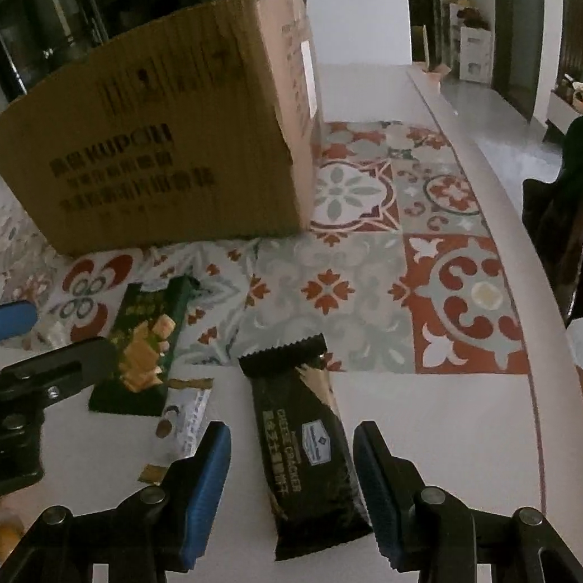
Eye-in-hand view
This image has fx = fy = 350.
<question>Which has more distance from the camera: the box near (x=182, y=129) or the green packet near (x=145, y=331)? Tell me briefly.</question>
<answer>The more distant is the green packet.</answer>
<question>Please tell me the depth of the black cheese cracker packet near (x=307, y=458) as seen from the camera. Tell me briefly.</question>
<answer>The black cheese cracker packet near (x=307, y=458) sits about 13.2 cm away.</answer>
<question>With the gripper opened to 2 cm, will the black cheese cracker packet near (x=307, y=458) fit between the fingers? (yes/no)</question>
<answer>no</answer>
